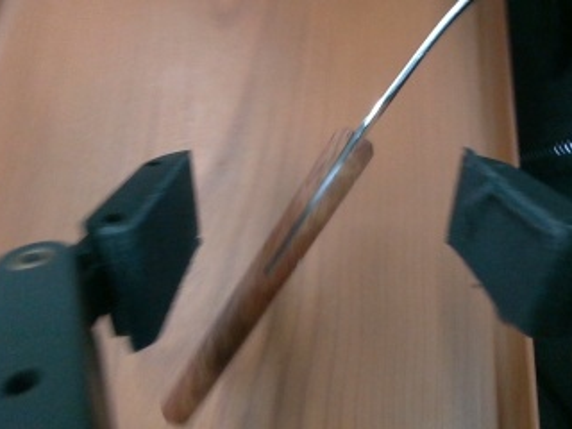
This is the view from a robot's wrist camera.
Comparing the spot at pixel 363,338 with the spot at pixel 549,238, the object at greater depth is the spot at pixel 363,338.
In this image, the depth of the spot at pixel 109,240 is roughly 3.0 inches.
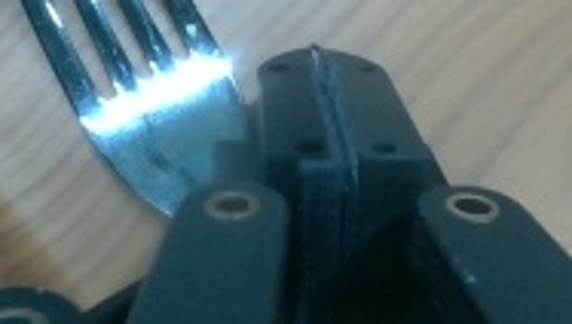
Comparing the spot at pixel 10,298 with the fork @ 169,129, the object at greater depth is the fork @ 169,129.
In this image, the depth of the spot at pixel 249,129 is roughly 3.8 inches.
